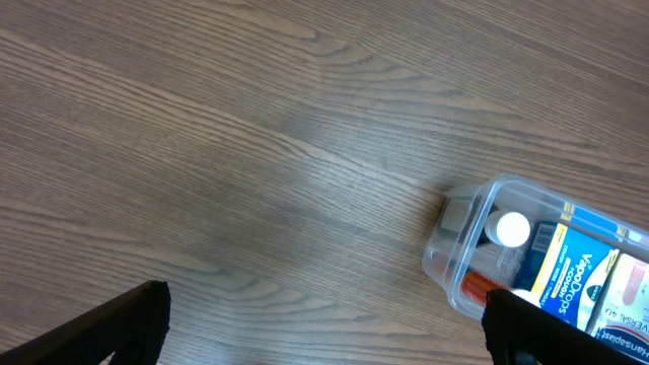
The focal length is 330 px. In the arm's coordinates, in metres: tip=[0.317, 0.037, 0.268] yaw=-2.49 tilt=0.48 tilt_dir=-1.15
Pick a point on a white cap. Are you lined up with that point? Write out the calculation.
White cap: pixel (508, 228)
Where the gripper would land: (295, 215)
Error right in the picture ≈ 0.173 m
Error up in the picture ≈ -0.001 m
Picture right, in the arm's axes = (cos(yaw), sin(yaw)) = (cos(-2.49), sin(-2.49)) = (-0.795, -0.606)
Picture up, in the arm's axes = (-sin(yaw), cos(yaw)) = (0.606, -0.795)
Move = error right × picture right + error up × picture up = 0.173 × (-0.795, -0.606) + (-0.001) × (0.606, -0.795) = (-0.138, -0.104) m
Target = tip + move = (0.317, 0.037) + (-0.138, -0.104) = (0.179, -0.067) m
Distance to move = √((-0.138)² + (-0.104)²) = 0.173 m
Lined up (within 0.02 m)? 0.173 ≥ 0.02, so no
